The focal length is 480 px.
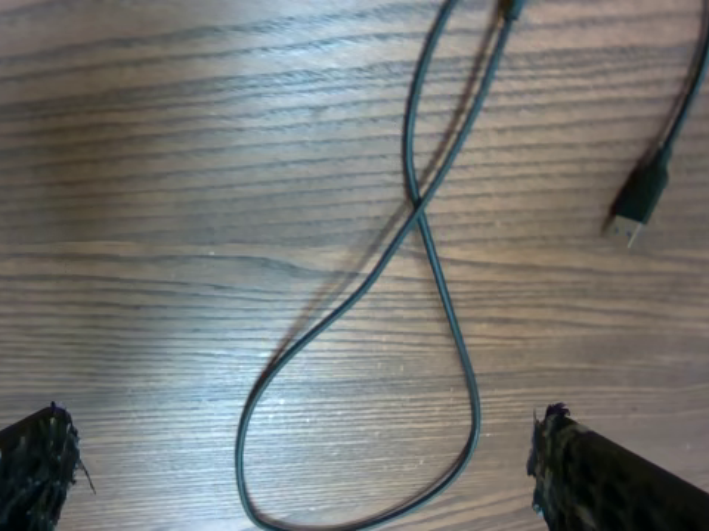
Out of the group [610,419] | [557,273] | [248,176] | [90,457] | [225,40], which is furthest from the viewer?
[610,419]

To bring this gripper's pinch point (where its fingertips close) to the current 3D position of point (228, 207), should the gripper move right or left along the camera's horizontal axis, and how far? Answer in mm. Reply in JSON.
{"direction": "left", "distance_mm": 43}

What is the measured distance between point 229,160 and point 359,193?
0.058 meters

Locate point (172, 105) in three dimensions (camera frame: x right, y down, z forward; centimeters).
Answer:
(-7.0, -6.1, 17.7)

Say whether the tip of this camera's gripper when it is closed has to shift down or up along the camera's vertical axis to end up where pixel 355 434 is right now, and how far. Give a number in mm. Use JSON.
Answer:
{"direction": "down", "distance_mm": 58}

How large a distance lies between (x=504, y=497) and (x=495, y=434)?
0.186 ft

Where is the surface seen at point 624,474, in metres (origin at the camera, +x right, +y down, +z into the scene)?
(0.040, 0.032, 0.076)

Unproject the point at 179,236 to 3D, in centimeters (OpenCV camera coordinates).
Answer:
(-7.4, -1.2, 19.6)

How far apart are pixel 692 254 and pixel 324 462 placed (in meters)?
0.232

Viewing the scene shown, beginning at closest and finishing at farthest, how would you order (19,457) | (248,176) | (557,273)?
(19,457) < (248,176) < (557,273)

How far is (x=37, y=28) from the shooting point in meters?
0.156

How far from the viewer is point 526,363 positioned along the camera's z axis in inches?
10.88

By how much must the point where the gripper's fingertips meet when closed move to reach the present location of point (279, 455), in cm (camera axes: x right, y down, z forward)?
(-3.1, 6.8, 15.9)

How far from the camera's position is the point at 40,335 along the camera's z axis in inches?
7.66

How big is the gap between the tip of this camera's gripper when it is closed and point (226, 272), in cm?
12.6

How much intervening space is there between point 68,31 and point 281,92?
0.255 ft

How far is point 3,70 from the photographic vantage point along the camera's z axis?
0.157m

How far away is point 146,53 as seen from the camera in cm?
16.8

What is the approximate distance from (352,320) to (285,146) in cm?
9.0

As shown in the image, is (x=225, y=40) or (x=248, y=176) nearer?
(x=225, y=40)

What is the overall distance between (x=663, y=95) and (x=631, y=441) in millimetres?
218

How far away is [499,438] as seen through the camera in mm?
294

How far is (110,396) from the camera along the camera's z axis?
0.702ft

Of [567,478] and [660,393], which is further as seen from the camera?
[660,393]

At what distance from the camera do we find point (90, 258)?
0.620 ft

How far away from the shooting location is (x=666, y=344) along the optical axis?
30.0 cm

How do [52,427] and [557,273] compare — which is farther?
[557,273]
